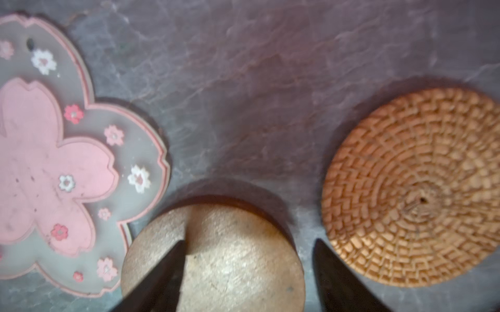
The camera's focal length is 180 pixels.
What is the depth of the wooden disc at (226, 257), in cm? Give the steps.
Actual size ≈ 9.8 cm
Opposite edges: (125, 257), (298, 257)
Size in pixels = 298 − 125 = 173 px
Depth = focal length × actual size / size in pixels = 180 × 9.8 / 173 = 10.2 cm
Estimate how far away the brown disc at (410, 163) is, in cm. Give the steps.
Actual size ≈ 10.5 cm
Opposite edges: (410, 94), (410, 286)
Size in pixels = 286 − 94 = 192 px
Depth = focal length × actual size / size in pixels = 180 × 10.5 / 192 = 9.8 cm
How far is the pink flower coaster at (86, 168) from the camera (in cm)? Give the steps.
Actual size ≈ 13.7 cm
Opposite edges: (84, 67), (84, 296)
Size in pixels = 296 − 67 = 229 px
Depth = focal length × actual size / size in pixels = 180 × 13.7 / 229 = 10.8 cm
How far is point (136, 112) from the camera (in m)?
0.097
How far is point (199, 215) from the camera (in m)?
0.093
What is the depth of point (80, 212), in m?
0.107
